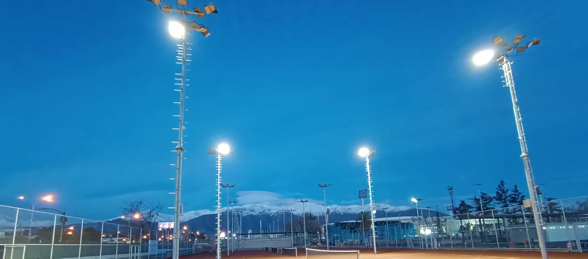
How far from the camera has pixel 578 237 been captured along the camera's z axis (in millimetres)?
27688

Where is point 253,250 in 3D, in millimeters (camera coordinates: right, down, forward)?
(-8045, 23909, 78938)

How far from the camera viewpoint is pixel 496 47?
14328 millimetres

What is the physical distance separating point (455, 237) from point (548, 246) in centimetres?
1721

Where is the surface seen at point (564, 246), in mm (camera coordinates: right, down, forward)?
(21659, 9380, 32062)

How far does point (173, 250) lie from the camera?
1345cm

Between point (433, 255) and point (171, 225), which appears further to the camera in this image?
point (171, 225)

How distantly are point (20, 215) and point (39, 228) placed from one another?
9.15ft

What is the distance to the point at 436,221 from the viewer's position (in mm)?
48250

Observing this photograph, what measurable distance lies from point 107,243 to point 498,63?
26.7 m

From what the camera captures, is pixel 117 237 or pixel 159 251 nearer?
pixel 117 237

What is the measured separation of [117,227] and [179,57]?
2093 cm

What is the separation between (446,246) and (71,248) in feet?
135

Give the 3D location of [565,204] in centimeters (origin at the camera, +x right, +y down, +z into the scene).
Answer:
(2015, 556, 2973)

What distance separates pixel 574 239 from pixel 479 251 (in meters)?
7.40

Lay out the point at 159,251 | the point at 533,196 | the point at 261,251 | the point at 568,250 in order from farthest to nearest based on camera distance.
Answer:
the point at 261,251
the point at 159,251
the point at 568,250
the point at 533,196

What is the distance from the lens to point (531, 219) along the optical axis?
39531 mm

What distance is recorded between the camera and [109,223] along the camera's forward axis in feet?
91.8

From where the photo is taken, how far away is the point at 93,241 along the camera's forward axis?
28375 millimetres

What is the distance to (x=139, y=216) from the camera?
67688 millimetres

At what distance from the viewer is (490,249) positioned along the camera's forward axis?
36500 mm

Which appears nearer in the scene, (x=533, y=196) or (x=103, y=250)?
(x=533, y=196)

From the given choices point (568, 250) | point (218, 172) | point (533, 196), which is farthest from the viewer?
point (568, 250)
